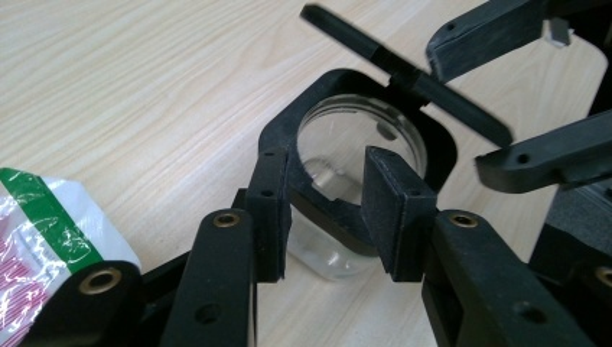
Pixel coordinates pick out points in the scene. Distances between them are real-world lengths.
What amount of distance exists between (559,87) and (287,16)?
27.9 cm

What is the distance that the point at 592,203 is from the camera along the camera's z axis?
3.840ft

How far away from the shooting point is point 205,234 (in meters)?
0.068

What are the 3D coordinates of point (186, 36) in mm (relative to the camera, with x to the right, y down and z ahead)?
(-101, -116, 264)

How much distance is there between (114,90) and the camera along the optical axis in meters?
0.227

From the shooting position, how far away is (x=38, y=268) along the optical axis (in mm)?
122

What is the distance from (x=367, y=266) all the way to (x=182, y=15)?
0.852 ft

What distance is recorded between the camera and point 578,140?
0.092 m

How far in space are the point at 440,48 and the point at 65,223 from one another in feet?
0.552

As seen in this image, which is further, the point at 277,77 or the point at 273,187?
the point at 277,77

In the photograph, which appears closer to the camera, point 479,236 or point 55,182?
point 479,236

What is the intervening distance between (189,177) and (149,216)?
34mm

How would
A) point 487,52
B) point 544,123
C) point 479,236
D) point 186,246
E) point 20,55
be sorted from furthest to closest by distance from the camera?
point 544,123 → point 20,55 → point 186,246 → point 487,52 → point 479,236

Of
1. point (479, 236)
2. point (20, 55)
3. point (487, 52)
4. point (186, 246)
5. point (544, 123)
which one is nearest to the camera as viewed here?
point (479, 236)

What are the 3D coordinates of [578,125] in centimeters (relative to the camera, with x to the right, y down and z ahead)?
(8.3, -1.5, 9.4)

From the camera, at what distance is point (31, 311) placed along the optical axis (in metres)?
0.116

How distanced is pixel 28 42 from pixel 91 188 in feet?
0.464

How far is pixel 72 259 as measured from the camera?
12.5 cm

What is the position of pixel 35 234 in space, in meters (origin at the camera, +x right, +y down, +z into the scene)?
(-0.110, 0.025, 0.127)

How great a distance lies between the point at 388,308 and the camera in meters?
0.185

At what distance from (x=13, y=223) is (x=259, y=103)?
16.0 centimetres

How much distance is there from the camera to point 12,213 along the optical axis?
12.9cm
